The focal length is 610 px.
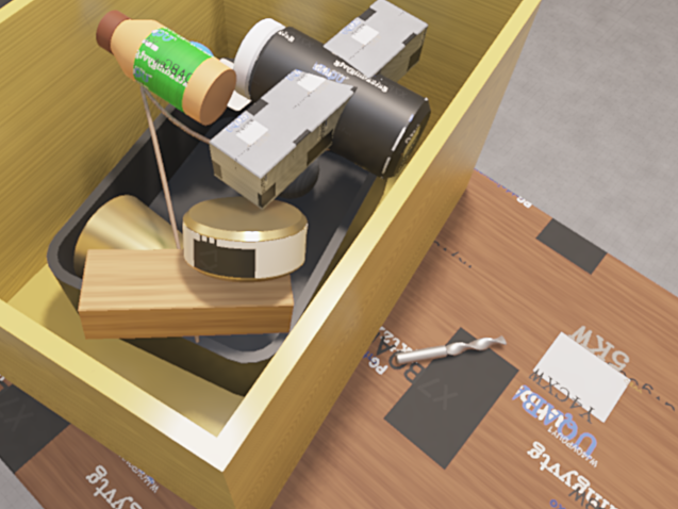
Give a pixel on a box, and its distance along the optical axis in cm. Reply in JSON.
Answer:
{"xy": [311, 105], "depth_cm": 42.9}

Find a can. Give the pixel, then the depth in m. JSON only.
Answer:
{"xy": [244, 240], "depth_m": 0.380}

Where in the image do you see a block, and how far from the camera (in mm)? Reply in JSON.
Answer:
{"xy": [175, 298], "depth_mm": 408}

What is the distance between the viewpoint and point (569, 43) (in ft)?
6.623

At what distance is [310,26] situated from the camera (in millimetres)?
576

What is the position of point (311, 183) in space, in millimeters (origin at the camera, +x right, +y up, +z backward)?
(-27, 67, -577)

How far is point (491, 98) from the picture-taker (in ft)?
1.533

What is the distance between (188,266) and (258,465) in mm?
164

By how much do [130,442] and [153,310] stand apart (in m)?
0.088

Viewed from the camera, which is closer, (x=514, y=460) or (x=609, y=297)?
(x=514, y=460)

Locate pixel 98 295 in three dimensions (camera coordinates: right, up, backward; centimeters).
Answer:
(-16.1, -2.7, -39.9)

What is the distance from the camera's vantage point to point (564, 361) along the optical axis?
21.14 inches

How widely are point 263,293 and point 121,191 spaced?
193 millimetres

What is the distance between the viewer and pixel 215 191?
603 mm

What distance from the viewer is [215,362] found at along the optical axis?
45.0 centimetres

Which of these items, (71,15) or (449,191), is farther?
(449,191)

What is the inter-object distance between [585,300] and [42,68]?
0.499m

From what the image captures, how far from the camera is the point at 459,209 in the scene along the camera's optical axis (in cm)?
62.1

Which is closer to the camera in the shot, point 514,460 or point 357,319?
point 357,319

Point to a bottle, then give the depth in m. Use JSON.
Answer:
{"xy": [168, 65], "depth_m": 0.427}

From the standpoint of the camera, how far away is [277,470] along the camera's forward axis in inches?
15.37
